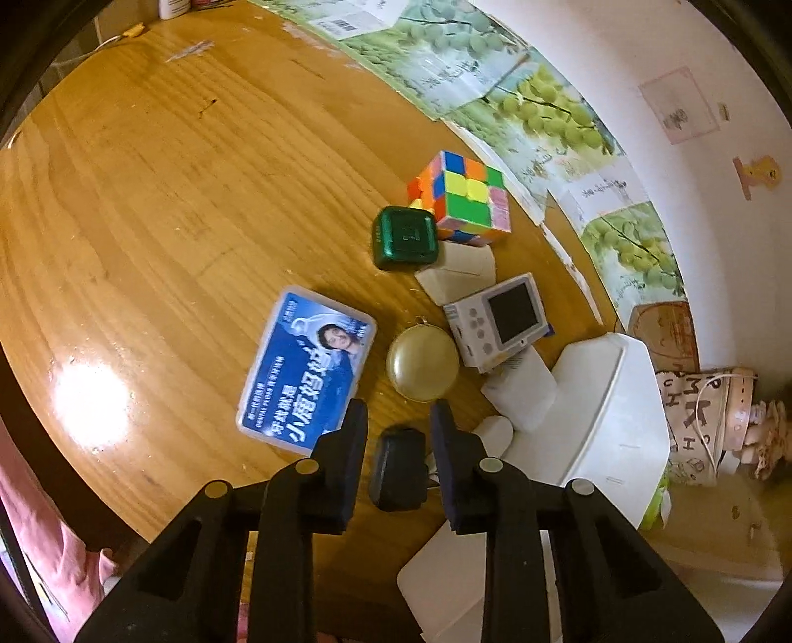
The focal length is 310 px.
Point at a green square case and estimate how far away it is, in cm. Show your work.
Location: (406, 237)
Edge pixels: (371, 238), (438, 238)
Size in the image = 438 − 371 = 67 px
Real size ≈ 4.1 cm
Distance = focal length × real size ÷ size in the image = 310 × 4.1 ÷ 67 = 19.0 cm
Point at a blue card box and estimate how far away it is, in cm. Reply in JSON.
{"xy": [307, 371], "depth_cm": 15.7}
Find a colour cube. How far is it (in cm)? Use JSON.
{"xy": [463, 197], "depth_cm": 18.2}
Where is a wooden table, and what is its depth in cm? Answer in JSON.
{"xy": [148, 208], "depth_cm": 14.9}
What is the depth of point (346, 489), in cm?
7.2
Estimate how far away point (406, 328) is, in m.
0.218
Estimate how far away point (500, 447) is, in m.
0.222
